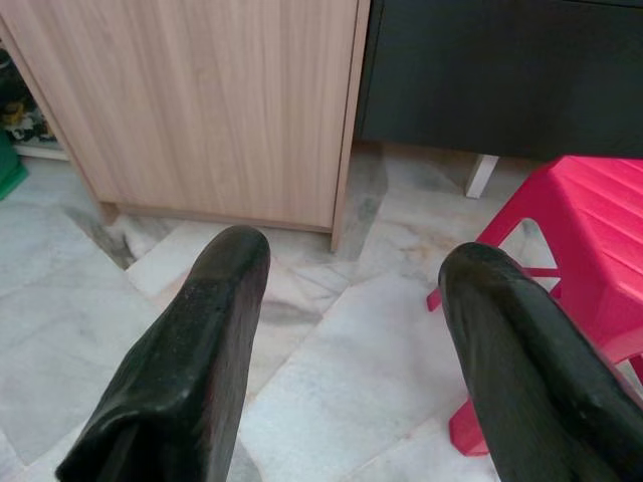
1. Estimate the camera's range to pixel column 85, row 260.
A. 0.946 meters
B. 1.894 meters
A
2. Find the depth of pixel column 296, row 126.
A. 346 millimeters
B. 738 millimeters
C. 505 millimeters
B
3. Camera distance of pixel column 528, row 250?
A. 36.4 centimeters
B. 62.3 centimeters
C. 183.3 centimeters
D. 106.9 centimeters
D
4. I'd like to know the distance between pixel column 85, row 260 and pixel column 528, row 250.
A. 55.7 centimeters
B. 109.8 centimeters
B
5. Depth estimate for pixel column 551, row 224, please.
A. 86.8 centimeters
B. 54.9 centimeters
B
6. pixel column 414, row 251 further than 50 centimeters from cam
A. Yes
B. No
A
